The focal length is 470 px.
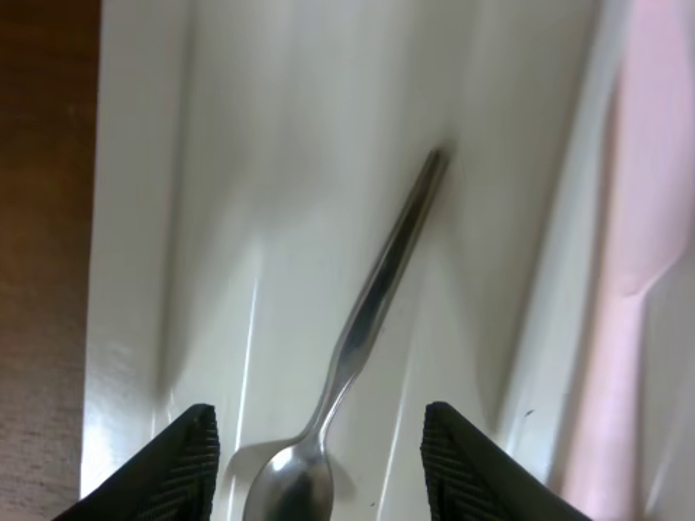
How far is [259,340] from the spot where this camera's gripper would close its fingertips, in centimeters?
5.2

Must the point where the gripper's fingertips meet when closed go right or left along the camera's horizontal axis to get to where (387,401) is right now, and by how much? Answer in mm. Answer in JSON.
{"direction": "right", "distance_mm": 18}

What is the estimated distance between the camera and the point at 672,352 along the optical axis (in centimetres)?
13.9

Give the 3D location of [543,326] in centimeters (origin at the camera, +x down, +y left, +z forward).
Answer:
(1.9, -5.7, 13.9)

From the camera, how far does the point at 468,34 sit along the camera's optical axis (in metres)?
0.12

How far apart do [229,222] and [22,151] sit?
7.1 centimetres

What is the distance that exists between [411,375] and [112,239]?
10.1 cm

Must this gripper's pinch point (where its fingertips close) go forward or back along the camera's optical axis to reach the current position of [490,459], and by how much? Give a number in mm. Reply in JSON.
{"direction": "back", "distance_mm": 26}

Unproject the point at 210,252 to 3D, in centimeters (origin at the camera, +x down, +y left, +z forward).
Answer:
(-0.2, 4.1, 13.8)

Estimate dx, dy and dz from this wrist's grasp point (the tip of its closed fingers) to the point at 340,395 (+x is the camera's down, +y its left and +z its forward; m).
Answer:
(0.008, -0.004, 0.050)

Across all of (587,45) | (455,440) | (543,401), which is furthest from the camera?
(543,401)

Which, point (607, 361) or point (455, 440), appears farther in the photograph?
point (607, 361)

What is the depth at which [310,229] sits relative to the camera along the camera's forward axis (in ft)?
0.44

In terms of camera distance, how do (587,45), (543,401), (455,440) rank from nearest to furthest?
(455,440) → (587,45) → (543,401)

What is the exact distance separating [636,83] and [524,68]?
0.094 feet

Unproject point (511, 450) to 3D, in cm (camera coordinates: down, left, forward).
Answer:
(5.9, -5.1, 14.7)

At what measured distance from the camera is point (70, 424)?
15.9 centimetres

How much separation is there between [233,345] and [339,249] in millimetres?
44

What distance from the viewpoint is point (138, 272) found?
0.467 ft

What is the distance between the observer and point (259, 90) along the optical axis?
127 mm

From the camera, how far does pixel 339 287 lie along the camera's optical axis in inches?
5.44

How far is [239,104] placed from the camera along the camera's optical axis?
0.422 feet

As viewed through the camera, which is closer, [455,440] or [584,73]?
[455,440]

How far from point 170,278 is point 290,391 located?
5.1cm

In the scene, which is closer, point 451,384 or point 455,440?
point 455,440

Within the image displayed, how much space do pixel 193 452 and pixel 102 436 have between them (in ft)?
0.34

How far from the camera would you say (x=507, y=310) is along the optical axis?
0.14 m
